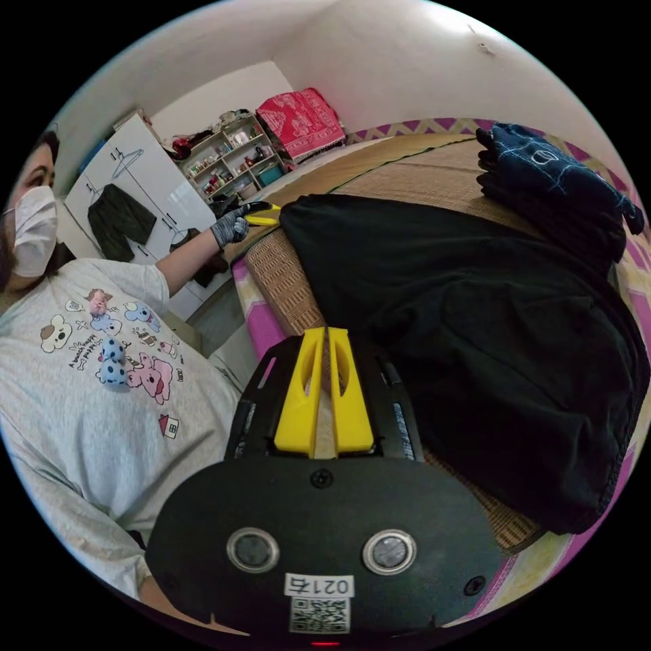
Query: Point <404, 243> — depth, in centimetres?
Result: 26.9 cm or so.
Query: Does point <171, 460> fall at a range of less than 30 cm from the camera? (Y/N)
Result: Y
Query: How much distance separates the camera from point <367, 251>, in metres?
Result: The camera is 0.295 m from point <367, 251>.
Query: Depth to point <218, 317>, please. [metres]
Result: 2.107 m from the camera.
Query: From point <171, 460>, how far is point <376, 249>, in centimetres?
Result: approx 41.9 cm
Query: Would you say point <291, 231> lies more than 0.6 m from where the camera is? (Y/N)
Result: N
